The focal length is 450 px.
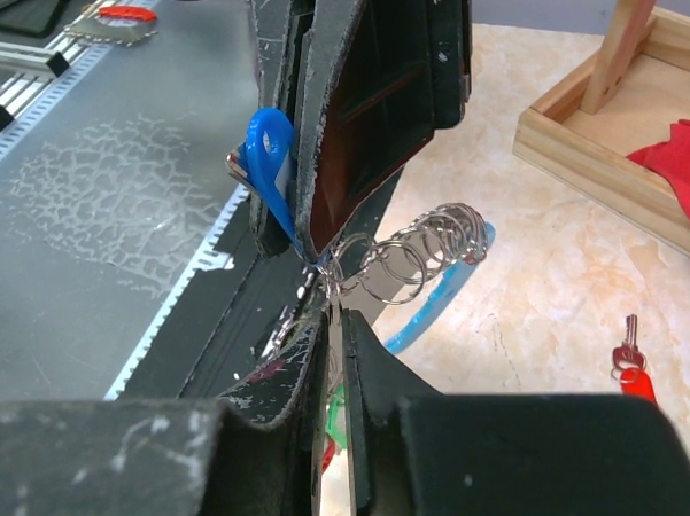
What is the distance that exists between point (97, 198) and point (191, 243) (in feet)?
0.48

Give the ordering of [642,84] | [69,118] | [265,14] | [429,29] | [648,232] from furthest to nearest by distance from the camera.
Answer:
[69,118] > [642,84] > [648,232] > [429,29] > [265,14]

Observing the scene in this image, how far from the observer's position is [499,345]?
0.38 meters

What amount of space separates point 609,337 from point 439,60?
31.8 cm

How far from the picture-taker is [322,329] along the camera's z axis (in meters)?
0.12

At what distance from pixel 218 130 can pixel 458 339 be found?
0.38 meters

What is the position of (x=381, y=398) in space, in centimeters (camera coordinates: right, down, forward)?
(0.6, 2.4, 7.8)

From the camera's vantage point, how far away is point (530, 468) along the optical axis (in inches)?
1.24

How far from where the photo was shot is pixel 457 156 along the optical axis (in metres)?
0.49

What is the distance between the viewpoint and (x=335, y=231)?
0.397 feet

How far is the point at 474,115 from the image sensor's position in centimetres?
51.9

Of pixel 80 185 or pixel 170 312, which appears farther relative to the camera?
pixel 80 185

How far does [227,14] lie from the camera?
0.70 m

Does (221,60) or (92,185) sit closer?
(92,185)

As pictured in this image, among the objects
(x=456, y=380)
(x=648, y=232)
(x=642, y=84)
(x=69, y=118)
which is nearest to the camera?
(x=456, y=380)

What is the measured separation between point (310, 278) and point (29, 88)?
0.56 metres

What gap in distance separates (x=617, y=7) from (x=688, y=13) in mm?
242

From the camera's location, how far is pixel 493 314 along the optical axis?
391 millimetres

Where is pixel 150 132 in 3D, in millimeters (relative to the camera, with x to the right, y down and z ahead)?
(-246, -160, 570)

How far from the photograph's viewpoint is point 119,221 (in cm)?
49.7

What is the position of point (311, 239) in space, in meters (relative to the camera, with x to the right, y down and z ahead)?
(-0.008, -0.005, 0.108)

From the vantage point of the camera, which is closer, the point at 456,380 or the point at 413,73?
the point at 413,73

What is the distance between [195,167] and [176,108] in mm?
119
